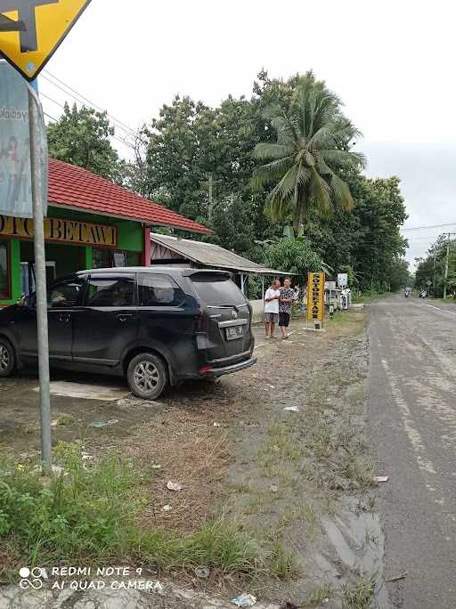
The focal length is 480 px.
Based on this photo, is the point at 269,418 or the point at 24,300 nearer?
the point at 269,418

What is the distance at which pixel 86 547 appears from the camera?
272cm

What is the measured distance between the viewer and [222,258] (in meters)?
21.7

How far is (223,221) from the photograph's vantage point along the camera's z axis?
29.5 metres

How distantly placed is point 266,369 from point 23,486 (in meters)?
7.11

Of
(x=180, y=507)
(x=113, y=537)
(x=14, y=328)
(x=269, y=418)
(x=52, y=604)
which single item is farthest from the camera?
(x=14, y=328)

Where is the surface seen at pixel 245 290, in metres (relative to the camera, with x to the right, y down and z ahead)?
(0.86, -0.68, 23.78)

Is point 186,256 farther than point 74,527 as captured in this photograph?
Yes

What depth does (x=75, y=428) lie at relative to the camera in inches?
209

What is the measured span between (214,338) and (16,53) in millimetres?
3972

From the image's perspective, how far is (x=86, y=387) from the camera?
7.19 metres

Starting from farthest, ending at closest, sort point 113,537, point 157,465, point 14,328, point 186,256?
point 186,256, point 14,328, point 157,465, point 113,537

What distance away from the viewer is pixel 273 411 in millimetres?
6543

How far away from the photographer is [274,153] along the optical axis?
26.8 m

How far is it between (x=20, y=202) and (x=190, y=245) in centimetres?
1645

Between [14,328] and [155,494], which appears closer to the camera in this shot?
[155,494]

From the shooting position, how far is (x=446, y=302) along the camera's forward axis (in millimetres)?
53656

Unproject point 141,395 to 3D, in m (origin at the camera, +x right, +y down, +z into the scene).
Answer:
(-1.19, 1.25, 6.58)

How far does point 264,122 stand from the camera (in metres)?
30.9

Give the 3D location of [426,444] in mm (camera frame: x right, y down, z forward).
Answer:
(2171, 1537, 5277)

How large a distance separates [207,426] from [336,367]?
5.42 metres

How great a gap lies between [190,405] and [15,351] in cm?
311

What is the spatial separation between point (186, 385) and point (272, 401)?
4.54ft
